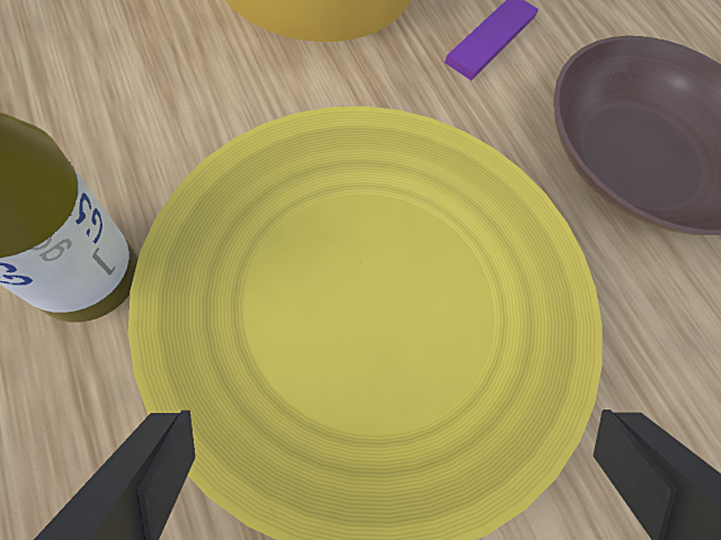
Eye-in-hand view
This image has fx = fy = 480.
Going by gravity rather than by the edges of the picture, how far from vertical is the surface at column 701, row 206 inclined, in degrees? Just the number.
62
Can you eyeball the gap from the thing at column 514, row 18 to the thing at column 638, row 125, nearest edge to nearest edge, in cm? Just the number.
5.0
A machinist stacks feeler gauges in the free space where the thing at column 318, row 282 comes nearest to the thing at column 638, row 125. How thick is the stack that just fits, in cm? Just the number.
2.2
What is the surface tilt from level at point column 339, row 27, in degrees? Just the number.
78
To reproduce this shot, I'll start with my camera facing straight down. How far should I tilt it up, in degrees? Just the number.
24
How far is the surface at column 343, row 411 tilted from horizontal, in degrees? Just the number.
0
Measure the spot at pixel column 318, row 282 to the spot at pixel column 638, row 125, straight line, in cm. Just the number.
23.3
